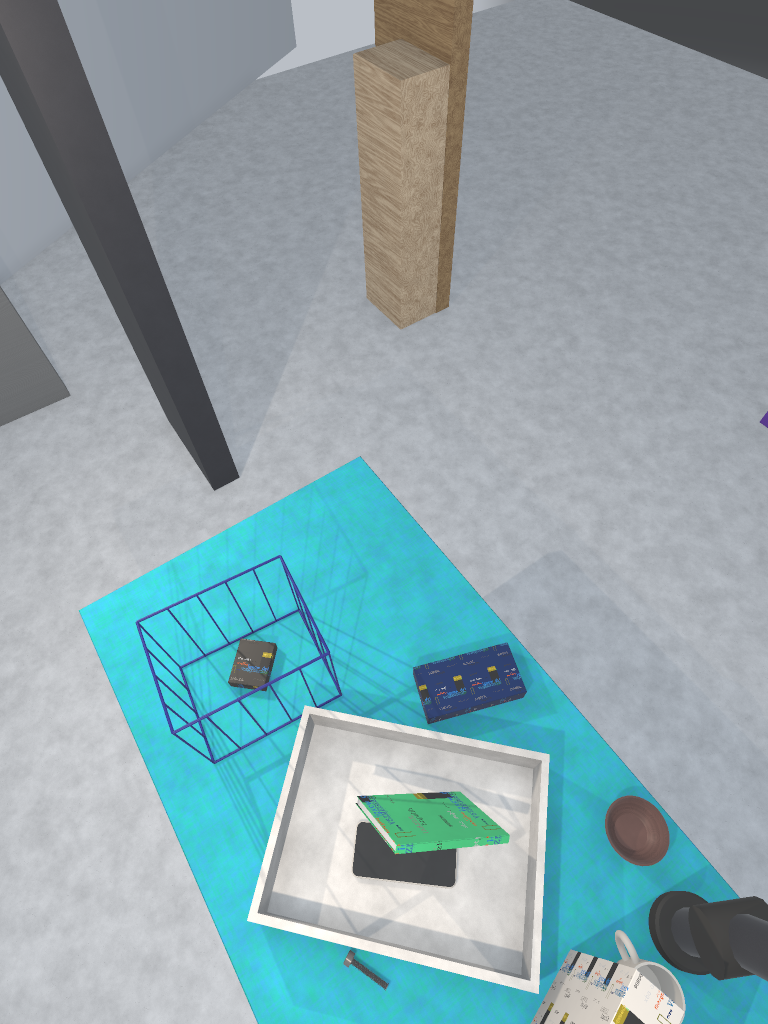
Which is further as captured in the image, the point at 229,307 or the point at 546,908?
the point at 229,307

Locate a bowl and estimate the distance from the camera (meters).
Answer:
[637, 830], 0.933 meters

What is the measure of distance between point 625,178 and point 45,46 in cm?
309.1

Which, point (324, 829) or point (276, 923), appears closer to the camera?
point (276, 923)

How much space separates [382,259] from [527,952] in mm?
2324

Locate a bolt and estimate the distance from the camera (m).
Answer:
[364,970], 0.838 m

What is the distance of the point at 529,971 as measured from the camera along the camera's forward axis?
79.3 cm

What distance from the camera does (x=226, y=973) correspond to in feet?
4.57

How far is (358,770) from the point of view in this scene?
99.2 cm

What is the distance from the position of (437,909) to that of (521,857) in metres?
0.15

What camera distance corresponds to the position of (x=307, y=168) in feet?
11.13

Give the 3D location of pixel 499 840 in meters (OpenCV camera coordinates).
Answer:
(0.164, 0.468, 0.843)

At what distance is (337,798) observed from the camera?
3.181ft

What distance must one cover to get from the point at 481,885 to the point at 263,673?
487 millimetres

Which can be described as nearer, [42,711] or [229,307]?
[42,711]

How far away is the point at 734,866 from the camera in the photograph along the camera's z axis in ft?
4.88

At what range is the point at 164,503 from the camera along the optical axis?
2.14m

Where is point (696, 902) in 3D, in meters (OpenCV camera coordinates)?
(0.451, 0.564, 0.855)

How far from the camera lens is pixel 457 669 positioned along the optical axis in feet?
3.43
